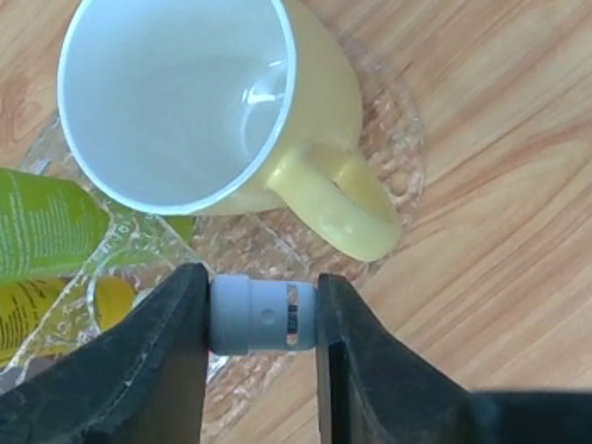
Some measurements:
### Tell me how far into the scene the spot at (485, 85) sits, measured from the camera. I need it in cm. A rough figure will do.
28 cm.

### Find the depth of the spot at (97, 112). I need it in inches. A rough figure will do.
9 in.

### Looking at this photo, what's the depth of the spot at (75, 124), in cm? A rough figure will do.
23 cm.

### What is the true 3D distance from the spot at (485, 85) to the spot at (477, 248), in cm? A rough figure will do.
6 cm.

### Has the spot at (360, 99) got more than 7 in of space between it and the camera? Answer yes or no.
Yes.

